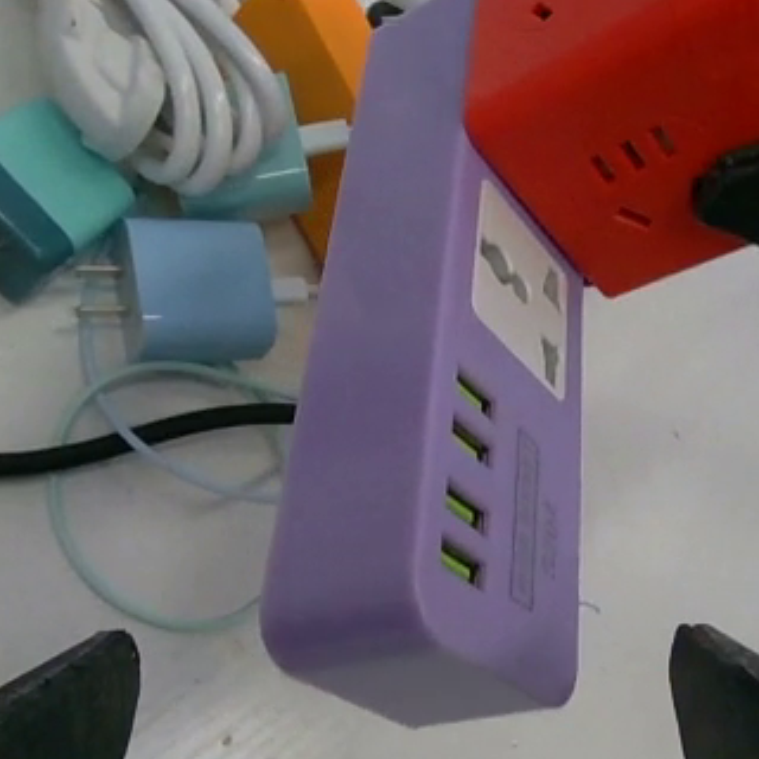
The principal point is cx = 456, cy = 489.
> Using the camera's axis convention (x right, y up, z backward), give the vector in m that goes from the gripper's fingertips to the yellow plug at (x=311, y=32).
-0.041, 0.181, -0.166
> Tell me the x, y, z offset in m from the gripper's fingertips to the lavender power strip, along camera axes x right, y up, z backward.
0.003, 0.013, 0.015
